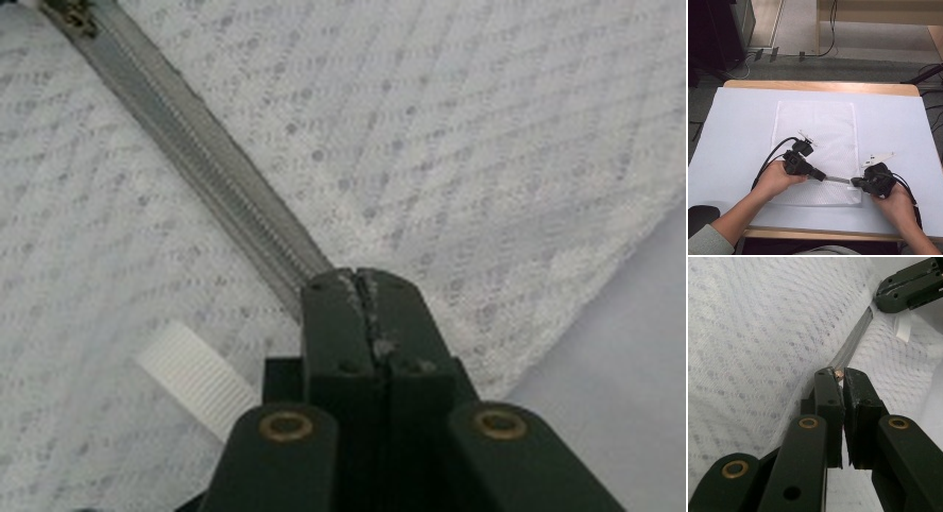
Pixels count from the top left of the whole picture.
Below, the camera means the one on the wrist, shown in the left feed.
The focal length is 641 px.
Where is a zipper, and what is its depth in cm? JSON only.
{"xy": [196, 142], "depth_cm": 11.4}
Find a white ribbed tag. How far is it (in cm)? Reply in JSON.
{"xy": [196, 381], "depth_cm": 9.8}
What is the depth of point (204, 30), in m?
0.14
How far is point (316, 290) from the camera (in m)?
0.09
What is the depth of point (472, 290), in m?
0.10
